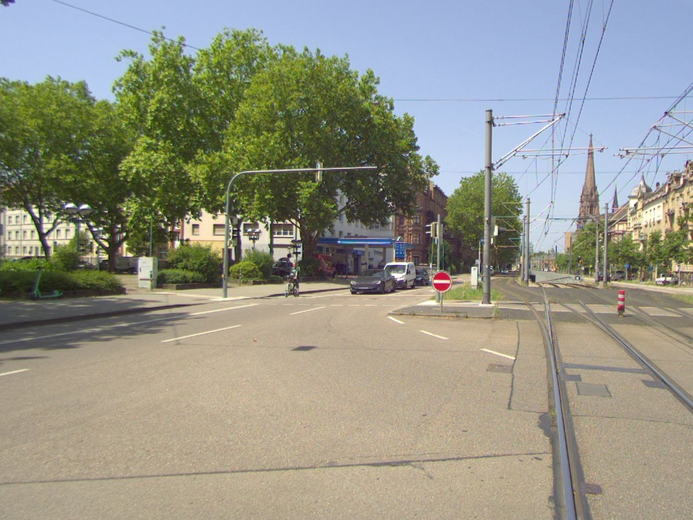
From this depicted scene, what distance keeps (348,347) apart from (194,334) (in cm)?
422

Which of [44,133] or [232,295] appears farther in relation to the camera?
[44,133]

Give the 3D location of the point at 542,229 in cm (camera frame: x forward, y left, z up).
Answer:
(5740, -2273, 346)

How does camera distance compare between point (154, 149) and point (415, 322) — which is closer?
point (415, 322)

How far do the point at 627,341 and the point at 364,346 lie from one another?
5414 mm

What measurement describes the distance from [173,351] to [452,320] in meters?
7.45

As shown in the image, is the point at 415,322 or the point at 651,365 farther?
the point at 415,322

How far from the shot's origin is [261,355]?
8.91 metres

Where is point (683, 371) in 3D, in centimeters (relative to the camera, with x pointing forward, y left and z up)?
(708, -498, -158)

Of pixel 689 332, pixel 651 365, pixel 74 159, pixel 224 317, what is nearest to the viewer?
pixel 651 365

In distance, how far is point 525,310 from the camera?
16.6m

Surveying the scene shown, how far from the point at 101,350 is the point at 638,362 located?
31.1ft

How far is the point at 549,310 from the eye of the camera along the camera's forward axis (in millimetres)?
16845

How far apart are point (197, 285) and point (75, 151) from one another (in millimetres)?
31259

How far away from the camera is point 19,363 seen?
8.72 m

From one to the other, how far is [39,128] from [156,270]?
30.3 m

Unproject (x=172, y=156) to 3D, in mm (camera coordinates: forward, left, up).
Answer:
(54735, 17681, 10174)

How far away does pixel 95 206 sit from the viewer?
51.8m

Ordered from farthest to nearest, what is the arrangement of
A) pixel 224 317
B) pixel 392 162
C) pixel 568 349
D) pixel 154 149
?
pixel 154 149
pixel 392 162
pixel 224 317
pixel 568 349

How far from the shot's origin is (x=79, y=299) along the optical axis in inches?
802

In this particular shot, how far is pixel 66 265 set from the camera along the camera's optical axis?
22.7 m

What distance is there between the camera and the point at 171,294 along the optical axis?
24.5 m

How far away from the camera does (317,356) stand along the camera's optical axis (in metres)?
8.73
